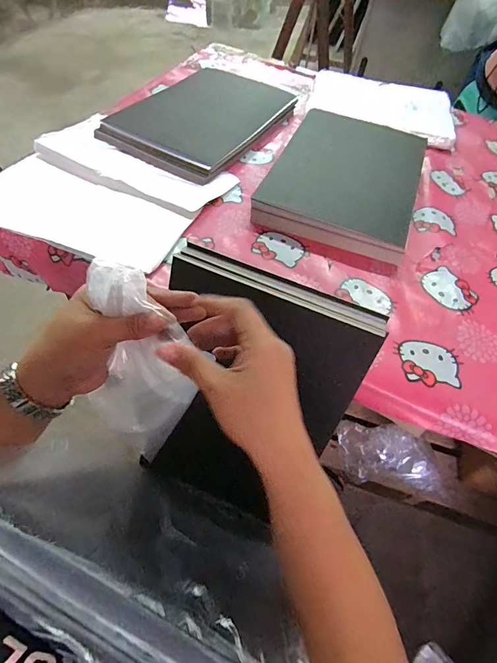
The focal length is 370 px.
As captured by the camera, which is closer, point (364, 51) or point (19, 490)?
point (19, 490)

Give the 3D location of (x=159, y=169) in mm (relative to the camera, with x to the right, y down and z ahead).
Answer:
(-163, -295, 671)

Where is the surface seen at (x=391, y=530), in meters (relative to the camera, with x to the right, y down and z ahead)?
(0.399, 0.553, 1.024)

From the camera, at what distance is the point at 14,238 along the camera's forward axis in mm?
541

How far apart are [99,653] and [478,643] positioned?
1127 millimetres

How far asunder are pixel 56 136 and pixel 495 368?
2.652 feet

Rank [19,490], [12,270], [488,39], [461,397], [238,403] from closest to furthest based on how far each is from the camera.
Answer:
[238,403] → [19,490] → [461,397] → [12,270] → [488,39]

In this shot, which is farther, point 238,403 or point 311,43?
point 311,43

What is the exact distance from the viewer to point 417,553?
99.2 centimetres

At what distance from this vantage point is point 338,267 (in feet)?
1.88

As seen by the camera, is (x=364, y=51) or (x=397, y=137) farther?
(x=364, y=51)

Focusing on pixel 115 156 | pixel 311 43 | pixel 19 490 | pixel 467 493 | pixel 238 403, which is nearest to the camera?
pixel 238 403

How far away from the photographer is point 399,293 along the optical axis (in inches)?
21.87

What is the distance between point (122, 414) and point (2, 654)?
228 mm

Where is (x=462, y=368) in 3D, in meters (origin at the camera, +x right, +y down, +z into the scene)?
(0.280, 0.049, 0.480)

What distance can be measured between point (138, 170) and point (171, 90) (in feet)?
0.94

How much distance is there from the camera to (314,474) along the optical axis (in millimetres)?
273

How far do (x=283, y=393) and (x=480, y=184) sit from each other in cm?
75.1

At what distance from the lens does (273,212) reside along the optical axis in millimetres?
601

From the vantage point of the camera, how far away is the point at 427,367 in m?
0.47

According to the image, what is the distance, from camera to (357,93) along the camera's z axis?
0.91m

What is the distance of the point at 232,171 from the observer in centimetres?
69.7

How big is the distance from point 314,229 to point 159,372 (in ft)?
1.26
